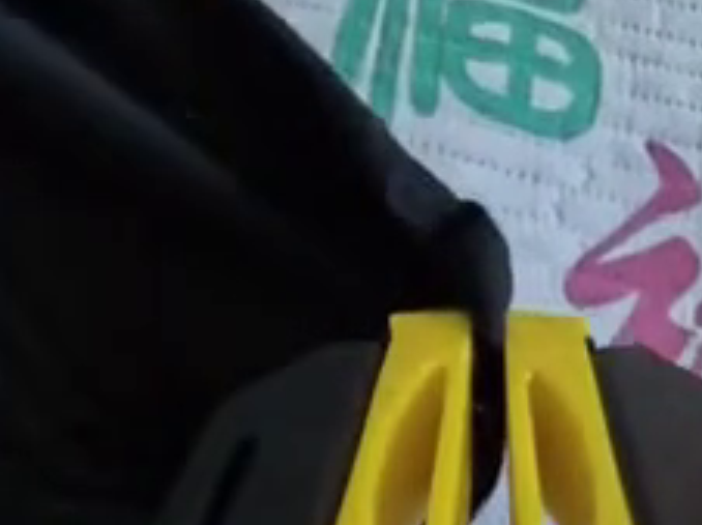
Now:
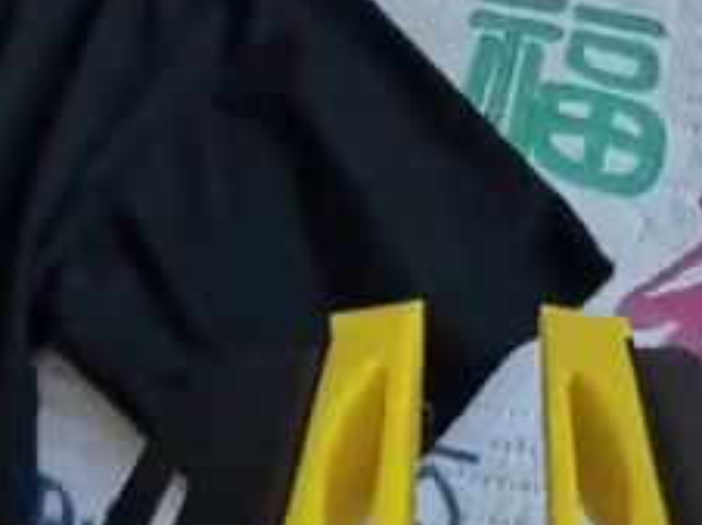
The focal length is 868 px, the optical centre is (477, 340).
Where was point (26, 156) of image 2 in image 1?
out of view
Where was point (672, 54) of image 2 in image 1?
out of view
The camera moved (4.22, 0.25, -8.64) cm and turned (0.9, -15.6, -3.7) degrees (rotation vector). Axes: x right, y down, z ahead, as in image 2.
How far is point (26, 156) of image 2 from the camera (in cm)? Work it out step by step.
In image 1: out of view, so can't triangulate
Depth by eye ≈ 31.2 cm
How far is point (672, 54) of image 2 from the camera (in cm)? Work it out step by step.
In image 1: out of view, so can't triangulate
Depth by eye ≈ 35.0 cm
